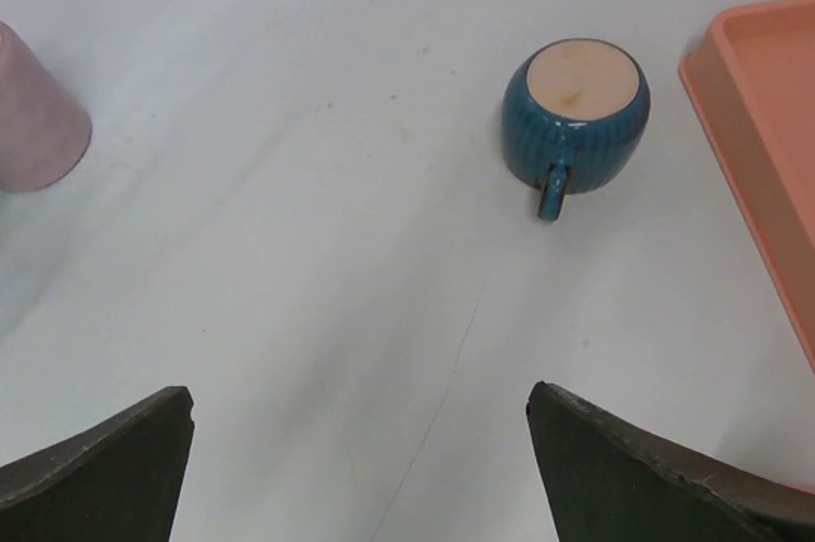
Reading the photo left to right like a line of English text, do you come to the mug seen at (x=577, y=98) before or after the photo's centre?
After.

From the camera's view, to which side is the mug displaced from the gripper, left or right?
Right.

